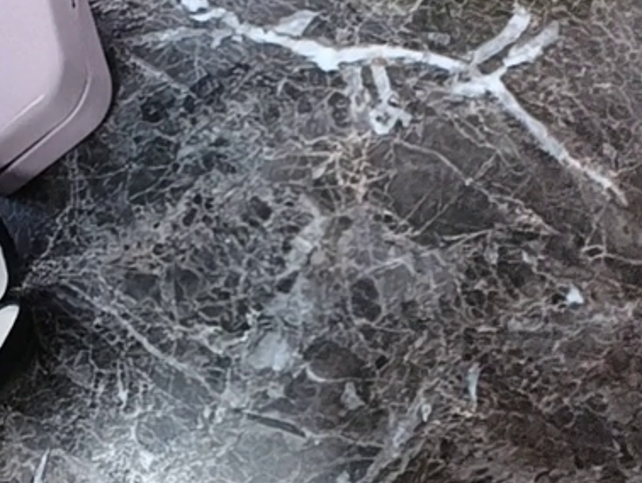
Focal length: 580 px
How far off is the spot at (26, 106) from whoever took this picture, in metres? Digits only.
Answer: 0.159
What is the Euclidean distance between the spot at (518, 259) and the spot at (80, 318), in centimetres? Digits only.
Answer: 13.2
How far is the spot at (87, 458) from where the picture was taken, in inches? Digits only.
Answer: 6.5
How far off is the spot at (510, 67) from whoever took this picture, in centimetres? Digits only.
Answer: 14.4
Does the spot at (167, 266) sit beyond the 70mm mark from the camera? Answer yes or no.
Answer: yes
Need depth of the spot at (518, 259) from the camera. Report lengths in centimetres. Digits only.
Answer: 13.6
